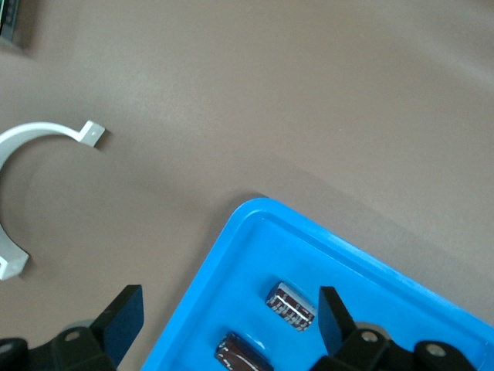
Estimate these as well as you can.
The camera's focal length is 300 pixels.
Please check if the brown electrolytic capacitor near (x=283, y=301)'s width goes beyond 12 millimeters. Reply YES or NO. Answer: YES.
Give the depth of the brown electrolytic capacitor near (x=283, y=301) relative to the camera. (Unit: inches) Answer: It's 11.8 inches away.
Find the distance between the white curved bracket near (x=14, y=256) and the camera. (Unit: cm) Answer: It's about 33.2 centimeters away.
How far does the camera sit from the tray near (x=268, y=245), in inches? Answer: 12.9 inches from the camera.
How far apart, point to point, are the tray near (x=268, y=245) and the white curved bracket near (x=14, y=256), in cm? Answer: 28.5 centimeters
